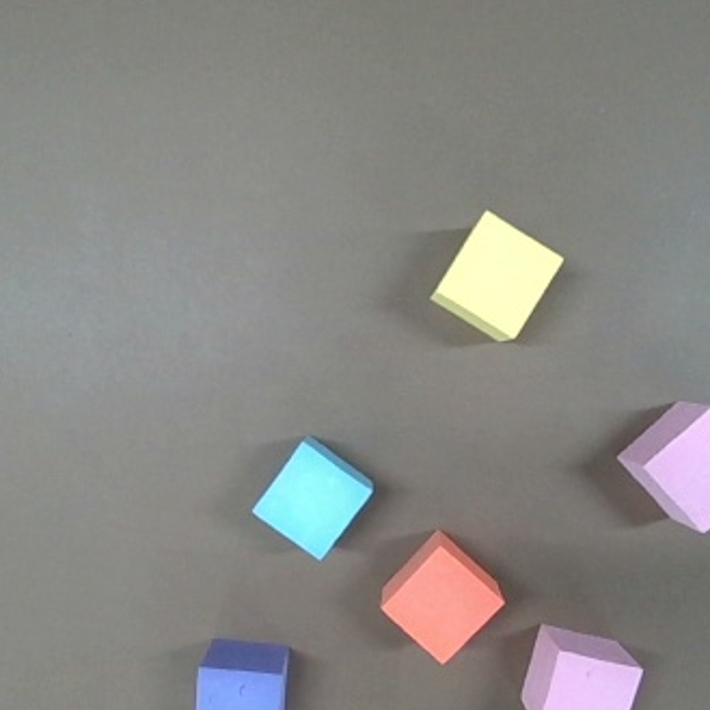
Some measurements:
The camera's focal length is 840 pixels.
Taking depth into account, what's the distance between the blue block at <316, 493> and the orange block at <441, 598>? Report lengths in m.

0.113m.

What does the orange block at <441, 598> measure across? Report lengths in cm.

6.7cm.

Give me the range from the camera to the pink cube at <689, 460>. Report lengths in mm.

555mm.

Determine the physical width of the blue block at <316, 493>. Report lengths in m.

0.059m.

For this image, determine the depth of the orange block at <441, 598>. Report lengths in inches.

22.7in.

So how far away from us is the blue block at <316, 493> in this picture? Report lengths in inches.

22.6in.

